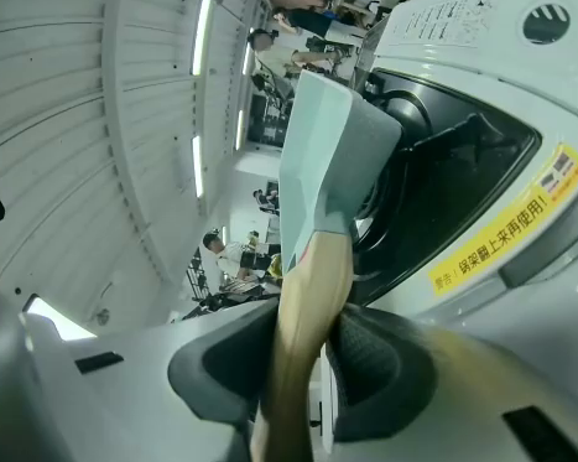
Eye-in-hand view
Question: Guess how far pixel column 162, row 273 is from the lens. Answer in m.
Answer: The depth is 3.309 m.

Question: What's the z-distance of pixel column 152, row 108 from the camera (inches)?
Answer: Roughly 77.4 in from the viewpoint.

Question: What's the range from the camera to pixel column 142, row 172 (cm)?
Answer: It's about 223.7 cm away.

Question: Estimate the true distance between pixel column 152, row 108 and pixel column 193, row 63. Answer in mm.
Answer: I get 854 mm.

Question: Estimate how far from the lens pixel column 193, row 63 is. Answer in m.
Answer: Its depth is about 1.878 m.

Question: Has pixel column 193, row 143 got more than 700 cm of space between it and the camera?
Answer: no

